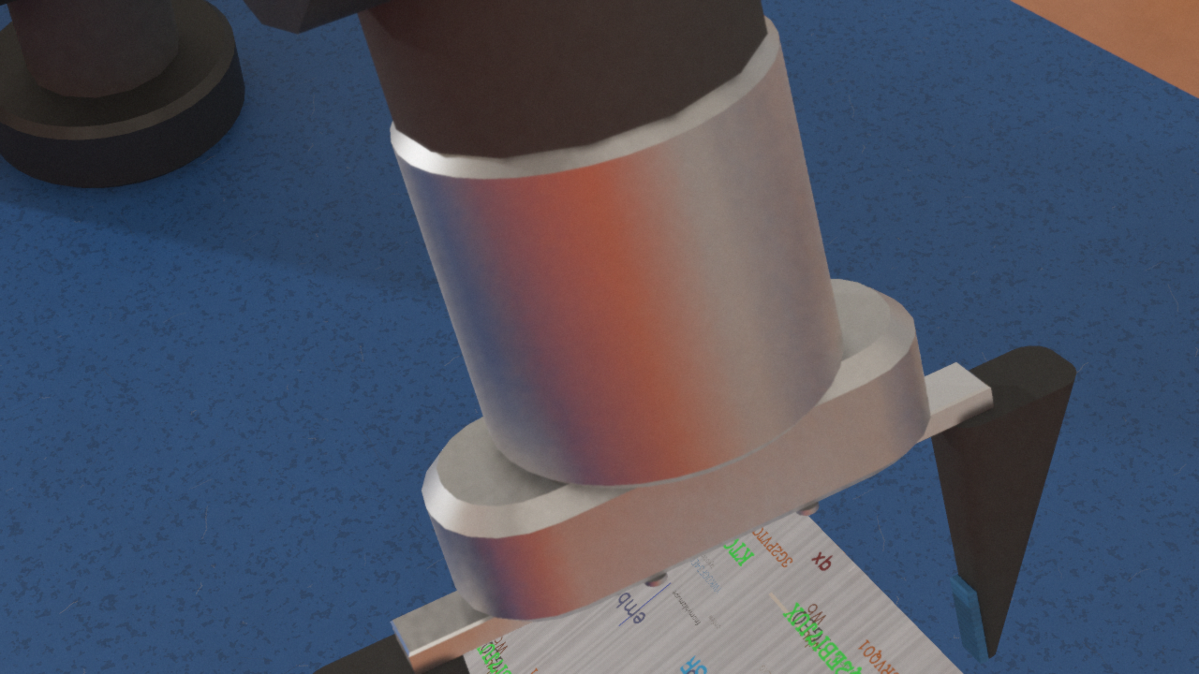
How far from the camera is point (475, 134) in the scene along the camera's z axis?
305 mm

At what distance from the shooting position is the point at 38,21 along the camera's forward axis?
791 millimetres

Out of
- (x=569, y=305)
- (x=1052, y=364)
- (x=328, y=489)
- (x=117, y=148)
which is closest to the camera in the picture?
(x=569, y=305)

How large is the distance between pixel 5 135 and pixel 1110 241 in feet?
1.58

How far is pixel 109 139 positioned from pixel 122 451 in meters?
0.16

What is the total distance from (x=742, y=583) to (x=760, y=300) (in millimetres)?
127

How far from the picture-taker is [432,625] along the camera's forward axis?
36.6cm

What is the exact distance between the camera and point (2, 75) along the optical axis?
831 mm

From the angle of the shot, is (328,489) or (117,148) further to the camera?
(117,148)

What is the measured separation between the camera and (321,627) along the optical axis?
653 mm

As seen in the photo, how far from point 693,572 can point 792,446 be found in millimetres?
98

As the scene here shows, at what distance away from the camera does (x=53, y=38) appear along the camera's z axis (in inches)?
31.36

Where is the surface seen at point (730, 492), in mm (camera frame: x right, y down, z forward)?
(25, 30, 355)

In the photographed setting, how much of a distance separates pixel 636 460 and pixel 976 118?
1.793 feet

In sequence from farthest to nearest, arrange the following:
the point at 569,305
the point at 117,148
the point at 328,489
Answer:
the point at 117,148 → the point at 328,489 → the point at 569,305

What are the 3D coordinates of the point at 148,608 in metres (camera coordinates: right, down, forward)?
(-0.161, 0.097, 0.662)

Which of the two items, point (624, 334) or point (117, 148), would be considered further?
point (117, 148)

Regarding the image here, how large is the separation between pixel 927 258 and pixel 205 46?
0.34 meters

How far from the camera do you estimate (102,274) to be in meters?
0.79

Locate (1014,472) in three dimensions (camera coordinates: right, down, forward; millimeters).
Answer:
(89, 29, 399)

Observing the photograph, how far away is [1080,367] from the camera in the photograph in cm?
72.7

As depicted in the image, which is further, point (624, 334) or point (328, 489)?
point (328, 489)

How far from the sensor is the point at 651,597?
447 millimetres
